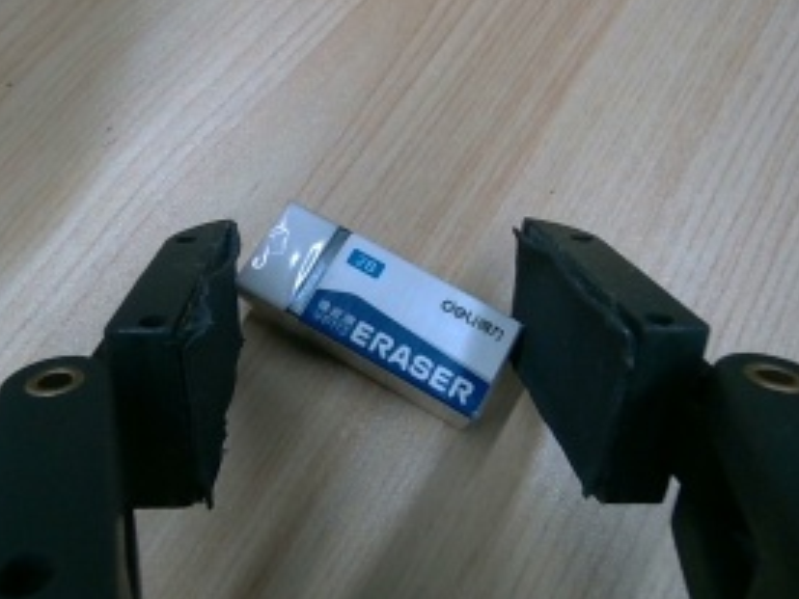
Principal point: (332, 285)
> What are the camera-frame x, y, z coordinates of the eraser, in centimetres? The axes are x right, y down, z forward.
(1.3, 0.7, 9.5)
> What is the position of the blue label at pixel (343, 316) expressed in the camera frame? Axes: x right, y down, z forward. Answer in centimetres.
(0.2, 0.5, 9.7)
